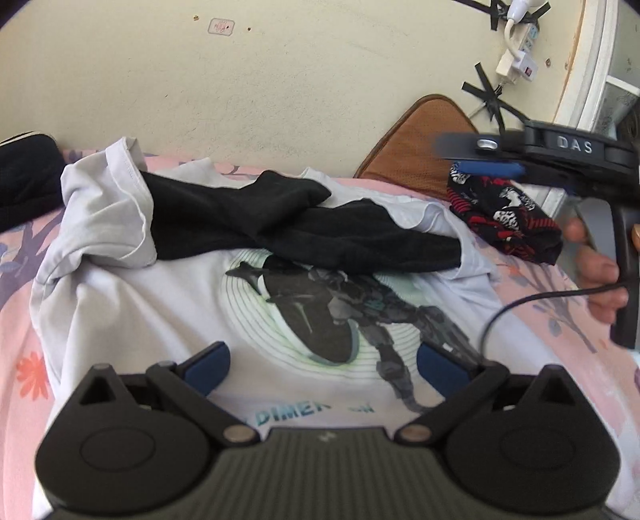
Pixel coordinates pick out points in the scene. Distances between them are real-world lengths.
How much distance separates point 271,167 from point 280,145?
37 mm

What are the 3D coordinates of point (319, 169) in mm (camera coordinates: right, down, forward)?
(-13, -169, 463)

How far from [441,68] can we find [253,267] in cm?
46.8

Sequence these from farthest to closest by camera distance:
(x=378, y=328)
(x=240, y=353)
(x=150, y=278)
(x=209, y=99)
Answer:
(x=209, y=99), (x=378, y=328), (x=150, y=278), (x=240, y=353)

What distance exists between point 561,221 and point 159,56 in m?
0.911

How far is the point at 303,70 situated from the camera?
0.352m

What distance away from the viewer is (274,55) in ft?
1.070

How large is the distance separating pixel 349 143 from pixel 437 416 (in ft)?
1.496

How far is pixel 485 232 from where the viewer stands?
0.413 meters

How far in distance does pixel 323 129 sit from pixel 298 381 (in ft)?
1.284

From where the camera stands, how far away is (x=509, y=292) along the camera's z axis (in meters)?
0.320

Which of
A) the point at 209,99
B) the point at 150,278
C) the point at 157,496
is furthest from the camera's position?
the point at 209,99

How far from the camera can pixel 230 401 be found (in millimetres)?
126

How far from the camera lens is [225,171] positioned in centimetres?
37.9

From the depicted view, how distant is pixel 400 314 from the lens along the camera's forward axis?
219 mm

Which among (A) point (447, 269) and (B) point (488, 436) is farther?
(A) point (447, 269)

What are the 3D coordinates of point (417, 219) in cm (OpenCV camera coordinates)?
(10.0, -6.1, 31.5)

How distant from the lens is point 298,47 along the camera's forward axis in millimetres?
327

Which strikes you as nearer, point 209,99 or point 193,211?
point 193,211

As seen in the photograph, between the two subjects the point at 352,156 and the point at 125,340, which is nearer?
the point at 125,340

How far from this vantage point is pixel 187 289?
176 mm

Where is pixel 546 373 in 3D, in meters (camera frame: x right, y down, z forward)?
(0.073, 0.033, 0.075)

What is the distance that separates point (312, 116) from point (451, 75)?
10.58 inches
